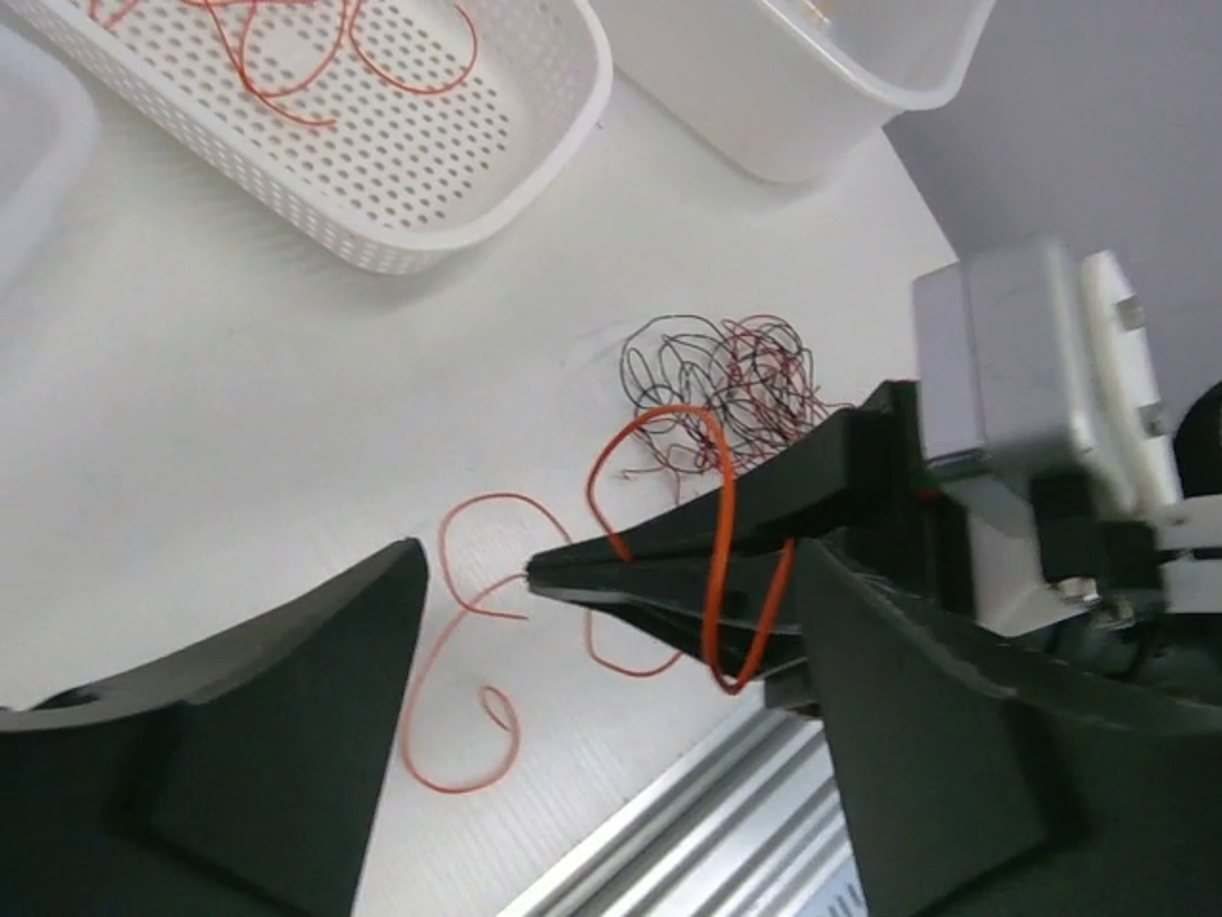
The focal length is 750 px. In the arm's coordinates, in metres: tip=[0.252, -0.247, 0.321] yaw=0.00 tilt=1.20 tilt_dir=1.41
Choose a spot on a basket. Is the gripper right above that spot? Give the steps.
Basket: at (413, 176)
Spot straight below the gripper: (385, 649)
Offset right in the picture ~ -0.007 m, after correcting for the viewing angle (in raw pixels, the point is right of the landing spot)
Offset up in the picture ~ 0.308 m
Picture right, in the arm's axes = (cos(yaw), sin(yaw)) = (cos(0.00), sin(0.00)) = (1.000, 0.000)
Picture up, in the arm's axes = (-sin(yaw), cos(yaw)) = (0.000, 1.000)
Move = offset right * picture right + offset up * picture up = -0.007 * (1.000, 0.000) + 0.308 * (0.000, 1.000) = (-0.007, 0.308) m
New position = tip + move = (0.252, -0.247) + (-0.007, 0.308) = (0.245, 0.061) m
Length of the move = sqrt((-0.007)**2 + 0.308**2) = 0.308 m
Lined up (within 0.02 m)? 0.308 >= 0.02, so no
